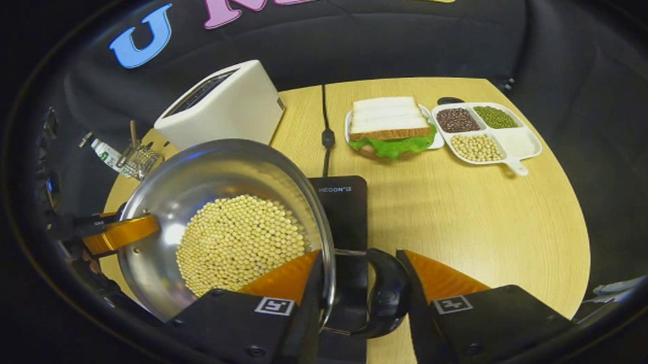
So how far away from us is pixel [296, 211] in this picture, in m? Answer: 0.192
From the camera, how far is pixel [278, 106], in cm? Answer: 36.4
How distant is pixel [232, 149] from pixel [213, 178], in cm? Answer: 5.6
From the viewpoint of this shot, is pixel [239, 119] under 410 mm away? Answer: yes
